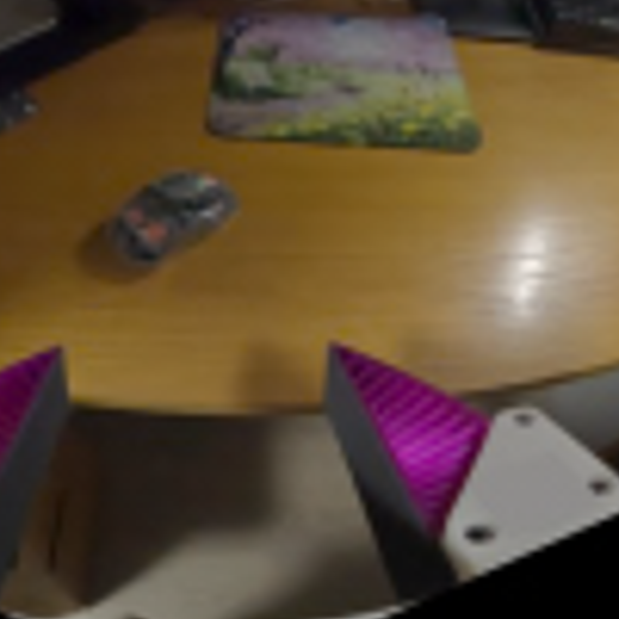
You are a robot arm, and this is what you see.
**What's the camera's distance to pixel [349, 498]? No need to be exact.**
111 centimetres.

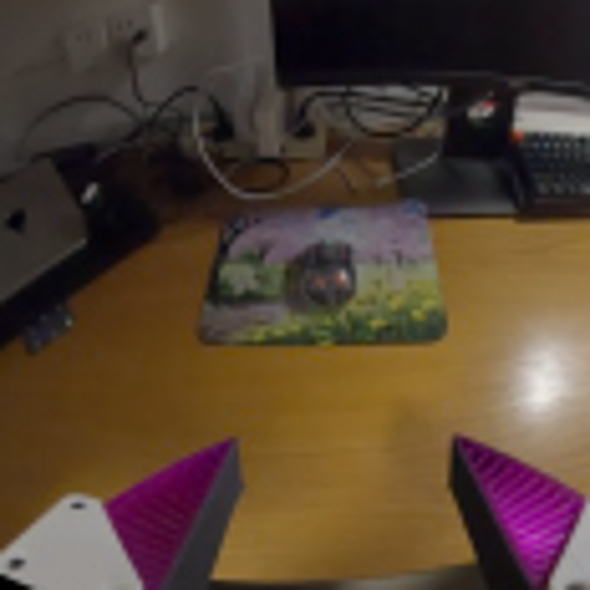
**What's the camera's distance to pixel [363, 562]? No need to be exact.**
31 centimetres.

